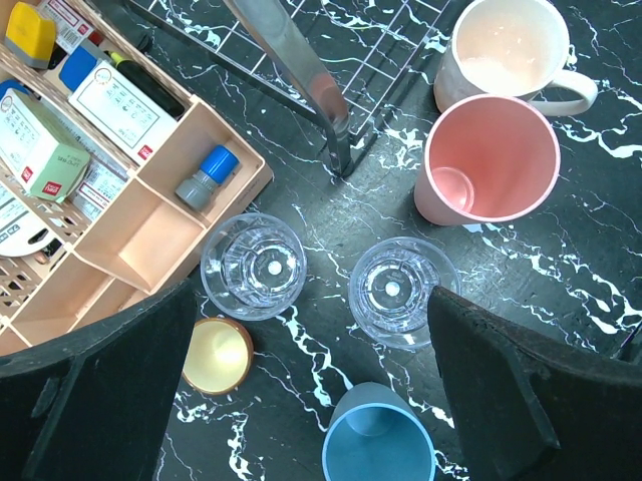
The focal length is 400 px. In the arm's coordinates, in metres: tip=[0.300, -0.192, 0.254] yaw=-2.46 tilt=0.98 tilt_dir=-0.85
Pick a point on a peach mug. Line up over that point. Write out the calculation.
Peach mug: pixel (507, 49)
Spot straight below the gripper: (325, 287)
Offset right in the image ≈ 0.161 m
Offset up in the image ≈ 0.212 m
Image right, in the arm's axes = (cos(yaw), sin(yaw)) = (cos(-2.46), sin(-2.46)) = (-0.777, -0.630)
Image up, in the arm's axes = (-sin(yaw), cos(yaw)) = (0.630, -0.777)
Move = offset right × image right + offset up × image up = 0.161 × (-0.777, -0.630) + 0.212 × (0.630, -0.777) = (0.008, -0.266) m
Goal = tip + move = (0.300, -0.192) + (0.008, -0.266) = (0.308, -0.458) m
Distance to move = √(0.008² + (-0.266)²) = 0.266 m
Lined up before the move (within 0.02 m)? 0.266 ≥ 0.02, so no
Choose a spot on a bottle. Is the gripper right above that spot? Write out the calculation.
Bottle: pixel (217, 167)
Spot straight below the gripper: (325, 287)
Offset right in the image ≈ -0.104 m
Offset up in the image ≈ 0.114 m
Image right, in the arm's axes = (cos(yaw), sin(yaw)) = (cos(-2.46), sin(-2.46)) = (-0.777, -0.630)
Image up, in the arm's axes = (-sin(yaw), cos(yaw)) = (0.630, -0.777)
Move = offset right × image right + offset up × image up = -0.104 × (-0.777, -0.630) + 0.114 × (0.630, -0.777) = (0.153, -0.023) m
Goal = tip + move = (0.300, -0.192) + (0.153, -0.023) = (0.453, -0.215) m
Distance to move = √(0.153² + (-0.023)²) = 0.155 m
Lined up (within 0.02 m)? 0.155 ≥ 0.02, so no
